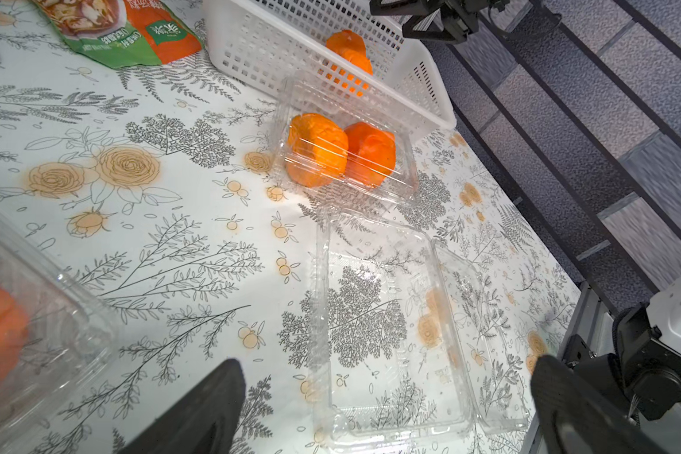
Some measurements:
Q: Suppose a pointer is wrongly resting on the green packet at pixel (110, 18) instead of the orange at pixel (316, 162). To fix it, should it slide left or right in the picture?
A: Right
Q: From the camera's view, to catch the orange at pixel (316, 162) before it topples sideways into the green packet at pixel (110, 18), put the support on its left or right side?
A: Left
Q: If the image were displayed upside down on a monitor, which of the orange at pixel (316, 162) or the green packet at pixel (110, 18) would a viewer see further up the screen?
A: The orange
